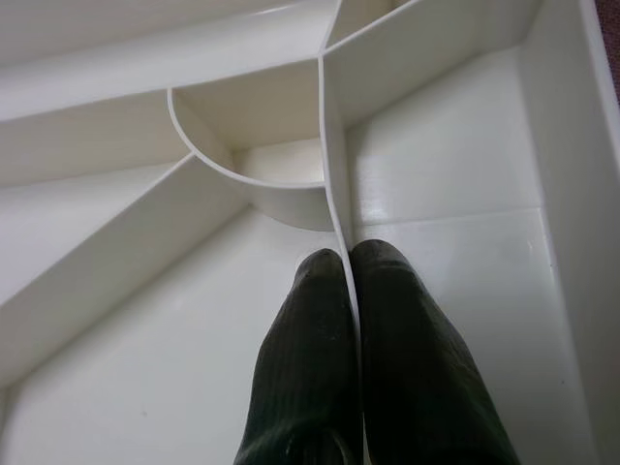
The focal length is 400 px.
[request] Give me the depth of the point at (112, 327).
[reply] 140 mm.
[request] Give me the range from the camera to the point at (68, 194).
[reply] 166 mm.
[request] I want to know how far the point at (495, 68) is from the camera.
[reply] 119 mm.
[request] Find the depth of the point at (350, 264).
[reply] 82 mm.
[request] Is the point at (575, 449) further away from the camera than the point at (432, 33)?
[reply] No.
[request] How far is the point at (468, 296) from me, looking through this camera?
[reply] 105 mm.
